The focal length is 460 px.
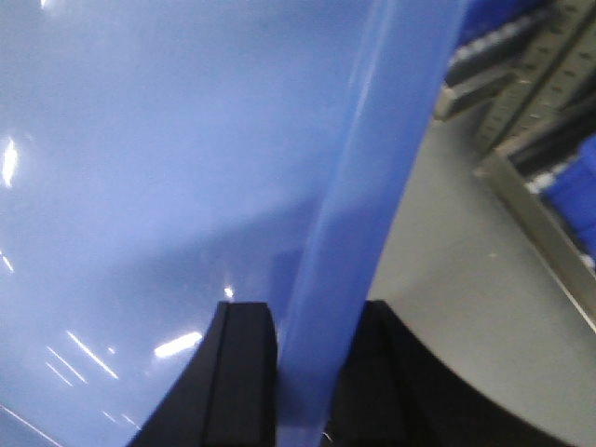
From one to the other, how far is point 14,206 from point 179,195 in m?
0.066

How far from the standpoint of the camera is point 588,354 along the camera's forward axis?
3.186ft

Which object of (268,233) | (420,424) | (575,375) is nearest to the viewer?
(420,424)

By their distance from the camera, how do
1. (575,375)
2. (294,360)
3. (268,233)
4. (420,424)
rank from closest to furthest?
(420,424) < (294,360) < (268,233) < (575,375)

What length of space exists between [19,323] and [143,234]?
0.214 feet

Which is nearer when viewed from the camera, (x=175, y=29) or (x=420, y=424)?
(x=420, y=424)

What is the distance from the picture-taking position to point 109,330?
181 millimetres

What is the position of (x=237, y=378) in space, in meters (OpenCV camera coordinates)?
(-0.011, 0.030, 0.081)

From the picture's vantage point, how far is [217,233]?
0.172 metres

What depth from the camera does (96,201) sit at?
0.587ft

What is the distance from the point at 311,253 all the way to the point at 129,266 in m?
0.110

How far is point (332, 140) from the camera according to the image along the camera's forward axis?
15.9 cm

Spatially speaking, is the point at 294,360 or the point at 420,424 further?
the point at 294,360

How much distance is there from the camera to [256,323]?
9.8 cm

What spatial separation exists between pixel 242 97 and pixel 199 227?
52 millimetres

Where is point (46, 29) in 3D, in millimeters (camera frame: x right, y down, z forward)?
(-94, -67, 174)

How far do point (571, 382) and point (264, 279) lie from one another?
1.033 metres

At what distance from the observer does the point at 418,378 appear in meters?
0.078

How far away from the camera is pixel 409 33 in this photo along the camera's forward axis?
81mm

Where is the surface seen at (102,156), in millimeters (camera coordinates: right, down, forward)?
(-75, -20, 178)

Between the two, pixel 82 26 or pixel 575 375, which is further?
pixel 575 375

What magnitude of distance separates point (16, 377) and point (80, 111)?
0.113 m

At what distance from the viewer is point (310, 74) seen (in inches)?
6.50
